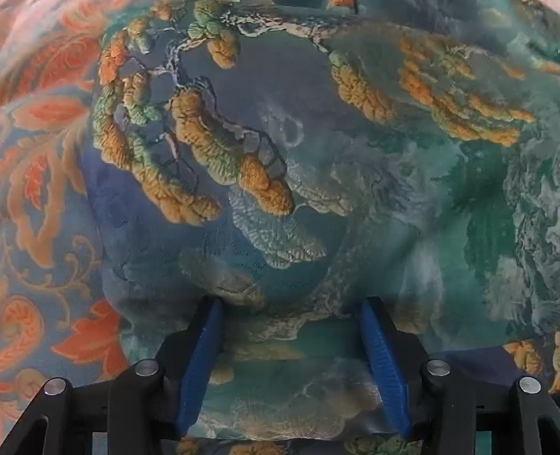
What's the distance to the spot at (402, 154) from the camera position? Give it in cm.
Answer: 12.3cm
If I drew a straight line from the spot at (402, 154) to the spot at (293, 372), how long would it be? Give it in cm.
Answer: 9.4cm
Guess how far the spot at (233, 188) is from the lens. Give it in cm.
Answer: 11.8cm
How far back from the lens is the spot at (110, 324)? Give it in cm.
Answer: 11.1cm
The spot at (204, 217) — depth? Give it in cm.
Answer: 11.7cm
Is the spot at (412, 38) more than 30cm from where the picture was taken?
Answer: no
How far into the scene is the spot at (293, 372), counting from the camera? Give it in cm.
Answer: 10.2cm
